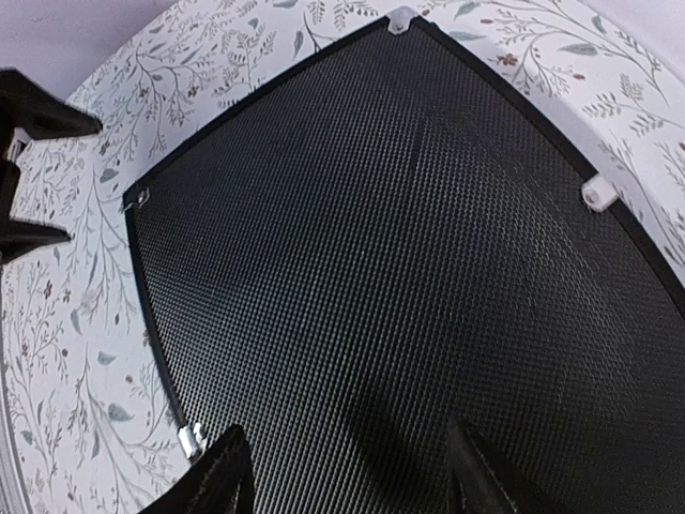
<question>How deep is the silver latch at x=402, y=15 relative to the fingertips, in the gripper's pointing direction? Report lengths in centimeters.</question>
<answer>14.9cm</answer>
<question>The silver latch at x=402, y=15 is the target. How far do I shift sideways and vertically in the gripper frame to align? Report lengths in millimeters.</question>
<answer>32mm right; 134mm up</answer>
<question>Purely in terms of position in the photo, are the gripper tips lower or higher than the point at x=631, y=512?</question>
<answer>higher</answer>
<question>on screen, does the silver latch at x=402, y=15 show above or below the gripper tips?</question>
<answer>above</answer>
